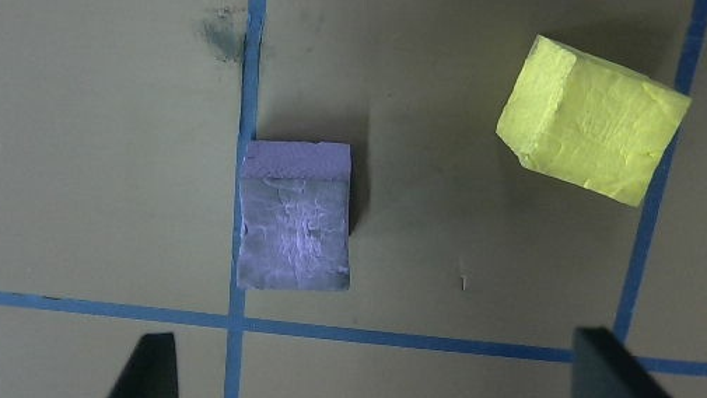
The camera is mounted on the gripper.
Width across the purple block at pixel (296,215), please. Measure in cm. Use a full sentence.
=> To fit around the purple block at pixel (296,215), the fingers should spread 5.4 centimetres.
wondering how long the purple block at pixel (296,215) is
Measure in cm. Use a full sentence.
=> In the real world, the longest dimension of the purple block at pixel (296,215) is about 8.1 centimetres.
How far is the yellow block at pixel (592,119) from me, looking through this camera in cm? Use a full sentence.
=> The camera is separated from the yellow block at pixel (592,119) by 30.8 centimetres.
